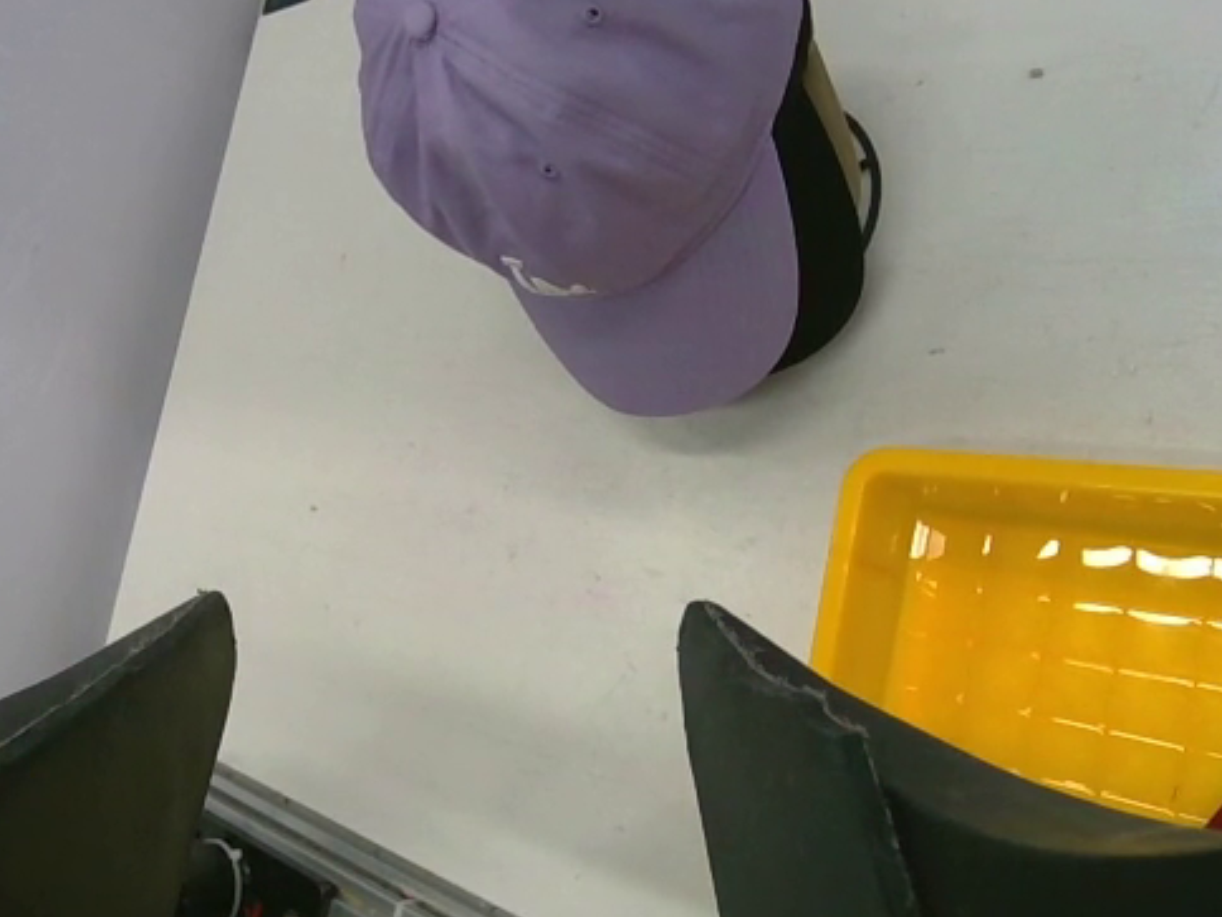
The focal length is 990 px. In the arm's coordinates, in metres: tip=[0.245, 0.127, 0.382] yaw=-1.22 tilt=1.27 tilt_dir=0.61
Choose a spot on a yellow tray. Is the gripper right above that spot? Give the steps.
Yellow tray: pixel (1081, 622)
Going straight down, the gripper lands at: (1029, 744)
Offset right in the picture ≈ 0.028 m
Offset up in the picture ≈ 0.049 m
Picture right, in the arm's axes = (cos(yaw), sin(yaw)) = (cos(-1.22), sin(-1.22)) = (0.344, -0.939)
Picture up, in the arm's axes = (-sin(yaw), cos(yaw)) = (0.939, 0.344)
Move = offset right × picture right + offset up × picture up = 0.028 × (0.344, -0.939) + 0.049 × (0.939, 0.344) = (0.056, -0.009) m
New position = tip + move = (0.245, 0.127) + (0.056, -0.009) = (0.301, 0.118) m
Distance to move = √(0.056² + (-0.009)²) = 0.057 m
Lined up (within 0.02 m)? 0.057 ≥ 0.02, so no
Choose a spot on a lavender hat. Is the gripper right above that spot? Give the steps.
Lavender hat: pixel (576, 51)
Going straight down, the gripper lands at: (1029, 744)
Offset right in the picture ≈ -0.067 m
Offset up in the picture ≈ 0.236 m
Picture right, in the arm's axes = (cos(yaw), sin(yaw)) = (cos(-1.22), sin(-1.22)) = (0.344, -0.939)
Picture up, in the arm's axes = (-sin(yaw), cos(yaw)) = (0.939, 0.344)
Move = offset right × picture right + offset up × picture up = -0.067 × (0.344, -0.939) + 0.236 × (0.939, 0.344) = (0.199, 0.144) m
New position = tip + move = (0.245, 0.127) + (0.199, 0.144) = (0.444, 0.271) m
Distance to move = √(0.199² + 0.144²) = 0.246 m
Lined up (within 0.02 m)? 0.246 ≥ 0.02, so no
